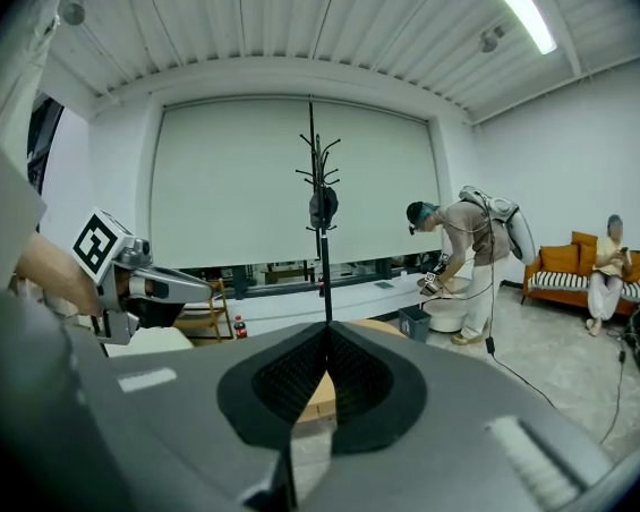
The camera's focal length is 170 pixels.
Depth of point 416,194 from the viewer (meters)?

~1.86 meters

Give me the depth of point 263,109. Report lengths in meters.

~1.41 meters

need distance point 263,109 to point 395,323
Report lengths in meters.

~2.69 meters

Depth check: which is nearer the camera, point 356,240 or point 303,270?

point 356,240

